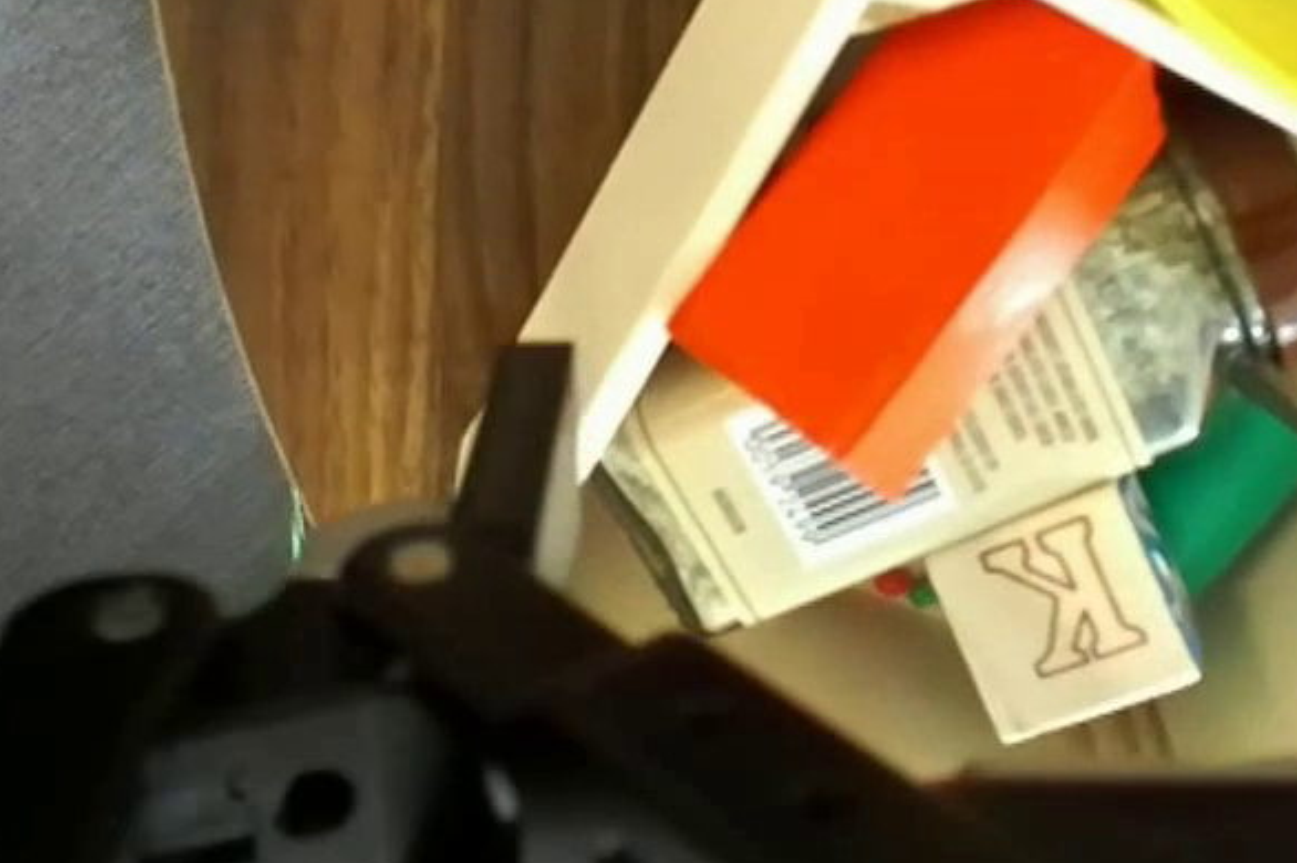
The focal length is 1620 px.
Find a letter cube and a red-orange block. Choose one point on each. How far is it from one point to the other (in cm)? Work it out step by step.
Letter cube: pixel (1065, 620), depth ≈ 23.0 cm
Red-orange block: pixel (924, 222), depth ≈ 19.1 cm
Difference across the image ≈ 6.2 cm
Depth difference = 23.0 - 19.1 = 3.9 cm
Straight-line distance = √(difference across the image² + depth difference²) = √(6.2² + 3.9²) = 7.3 cm
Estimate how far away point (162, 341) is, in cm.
100.2
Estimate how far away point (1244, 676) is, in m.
0.26
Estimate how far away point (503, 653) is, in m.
0.10
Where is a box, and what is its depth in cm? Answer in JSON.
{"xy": [740, 54], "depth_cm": 21.3}
